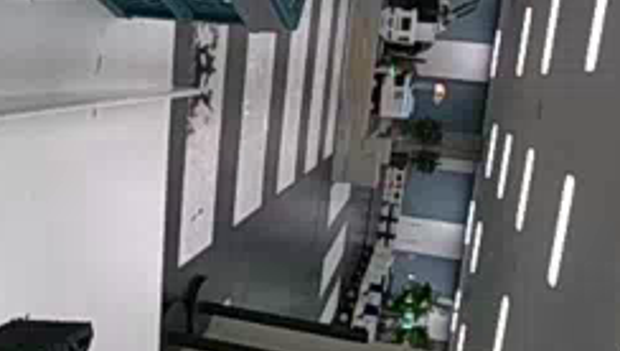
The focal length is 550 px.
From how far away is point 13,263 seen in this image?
0.39 meters

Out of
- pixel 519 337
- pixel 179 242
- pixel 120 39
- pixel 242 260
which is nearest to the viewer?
pixel 120 39

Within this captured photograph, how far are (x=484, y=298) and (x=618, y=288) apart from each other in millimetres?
6166

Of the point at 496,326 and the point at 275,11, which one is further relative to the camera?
the point at 496,326

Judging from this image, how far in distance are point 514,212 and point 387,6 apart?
3913 millimetres

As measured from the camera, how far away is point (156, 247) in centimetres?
60.8

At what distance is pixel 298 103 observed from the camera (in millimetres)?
4483

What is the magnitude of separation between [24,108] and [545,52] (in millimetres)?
8830

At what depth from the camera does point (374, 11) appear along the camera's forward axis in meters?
7.33

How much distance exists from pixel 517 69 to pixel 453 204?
14.162 ft

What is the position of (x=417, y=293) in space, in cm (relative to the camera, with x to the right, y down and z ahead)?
(205.1, 224.7, 1061.9)

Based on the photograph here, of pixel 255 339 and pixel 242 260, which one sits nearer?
pixel 255 339

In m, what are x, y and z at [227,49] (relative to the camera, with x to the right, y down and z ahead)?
(-0.420, -0.641, 2.772)

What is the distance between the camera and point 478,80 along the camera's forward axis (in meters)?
12.99

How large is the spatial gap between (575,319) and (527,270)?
2326 mm

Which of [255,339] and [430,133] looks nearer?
[255,339]

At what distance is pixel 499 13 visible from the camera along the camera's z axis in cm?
1262.1

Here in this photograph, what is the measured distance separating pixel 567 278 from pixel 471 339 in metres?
5.86

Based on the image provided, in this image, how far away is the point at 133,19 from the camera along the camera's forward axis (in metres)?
0.49

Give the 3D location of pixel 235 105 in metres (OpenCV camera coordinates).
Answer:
(-0.412, -0.385, 3.007)

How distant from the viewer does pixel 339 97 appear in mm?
6540

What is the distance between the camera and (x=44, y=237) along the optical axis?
41.9cm

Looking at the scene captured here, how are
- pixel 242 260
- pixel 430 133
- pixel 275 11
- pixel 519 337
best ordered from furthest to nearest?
1. pixel 430 133
2. pixel 519 337
3. pixel 242 260
4. pixel 275 11
